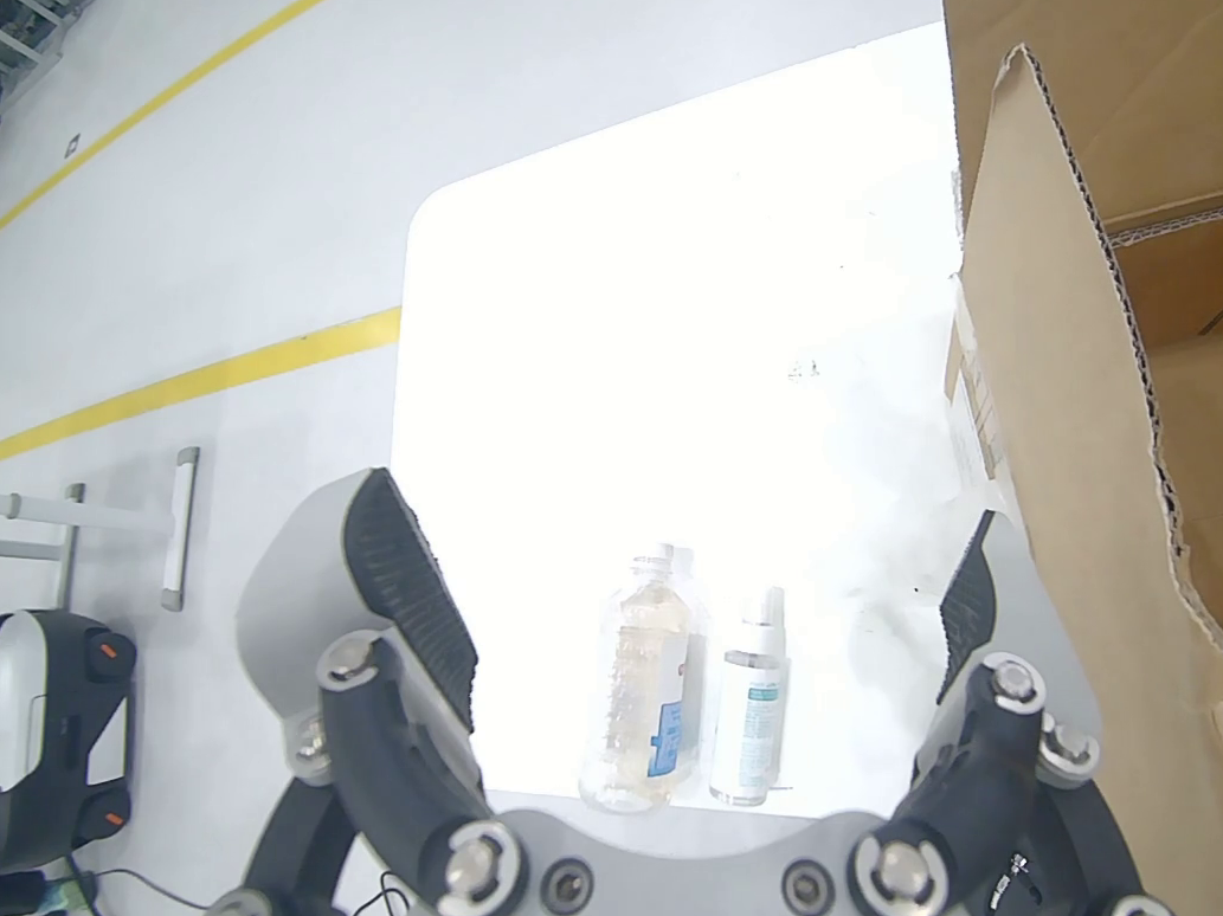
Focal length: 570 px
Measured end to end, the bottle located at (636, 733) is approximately 0.179 meters.
